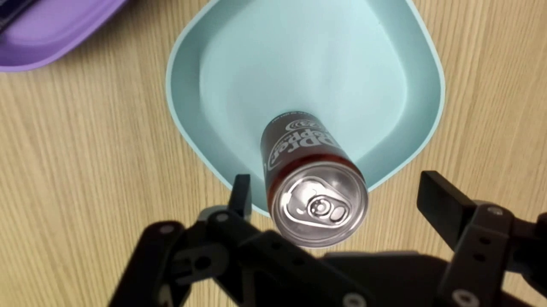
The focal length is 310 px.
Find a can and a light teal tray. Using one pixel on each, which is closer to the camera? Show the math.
Can: at (299, 142), depth ≈ 18.4 cm
Light teal tray: at (308, 63), depth ≈ 24.8 cm
Comparison: 18.4 < 24.8
Closer: can
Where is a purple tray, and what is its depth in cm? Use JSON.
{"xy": [56, 36], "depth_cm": 22.3}
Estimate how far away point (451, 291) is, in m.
0.070
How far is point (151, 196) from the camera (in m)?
0.275
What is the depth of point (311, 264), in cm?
8.1
